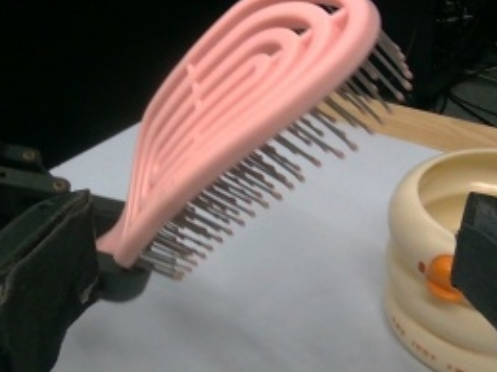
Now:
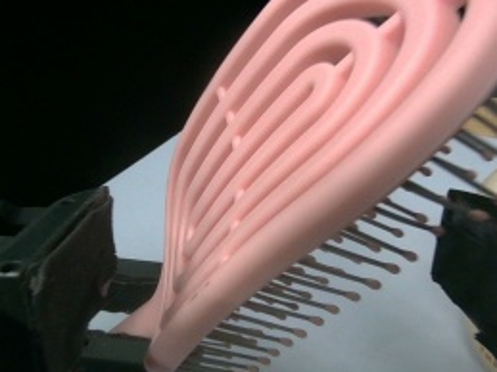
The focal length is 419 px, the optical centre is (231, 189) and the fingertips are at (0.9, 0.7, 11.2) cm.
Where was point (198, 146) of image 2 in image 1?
[168, 105]
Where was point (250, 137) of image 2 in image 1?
[208, 100]
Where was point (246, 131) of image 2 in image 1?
[206, 96]
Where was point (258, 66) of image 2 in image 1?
[219, 51]
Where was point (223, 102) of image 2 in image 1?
[191, 75]
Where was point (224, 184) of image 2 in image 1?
[186, 132]
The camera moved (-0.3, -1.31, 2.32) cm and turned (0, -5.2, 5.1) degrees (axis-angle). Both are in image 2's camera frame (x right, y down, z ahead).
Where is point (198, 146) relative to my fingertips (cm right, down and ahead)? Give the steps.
In image 1: (168, 105)
Lens distortion: small
Corrected for the turn = (168, 105) rotated by (0, 5.2, -5.1) degrees = (199, 110)
Disparity in y = 110 - 146 = -36 px
Pixels from centre = 110 - 189 = -79 px
Depth = (focal length · move down - pixels from centre · move ahead) / disparity = (419 · (-1.31) - (-79) · 2.32) / (-36) = (-548.89 - (-183.28)) / (-36) = -365.61 / (-36) = 10.2 cm
Right of the camera = (x - centre x) · depth / focal length = (198 - 231) · 10.2 / 419 = -0.8 cm
Down from the camera = (y - centre y) · depth / focal length = (146 - 189) · 10.2 / 419 = -1.0 cm
Offset = (right, down, depth) - fingertips = (-0.8, -1.0, 10.2) - (0.9, 0.7, 11.2) = (-1.7, -1.7, -1.0) cm
Would closing now pinch that exact spot? no
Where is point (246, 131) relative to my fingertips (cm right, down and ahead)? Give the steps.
In image 1: (206, 96)
Lens distortion: small
Corrected for the turn = (206, 96) rotated by (0, 5.2, -5.1) degrees = (236, 97)
Disparity in y = 97 - 131 = -34 px
Pixels from centre = 97 - 189 = -92 px
Depth = (focal length · move down - pixels from centre · move ahead) / disparity = (419 · (-1.31) - (-92) · 2.32) / (-34) = (-548.89 - (-213.44)) / (-34) = -335.45 / (-34) = 9.9 cm
Right of the camera = (x - centre x) · depth / focal length = (246 - 231) · 9.9 / 419 = 0.4 cm
Down from the camera = (y - centre y) · depth / focal length = (131 - 189) · 9.9 / 419 = -1.4 cm
Offset = (right, down, depth) - fingertips = (0.4, -1.4, 9.9) - (0.9, 0.7, 11.2) = (-0.5, -2.1, -1.3) cm
Would closing now pinch that exact spot? no
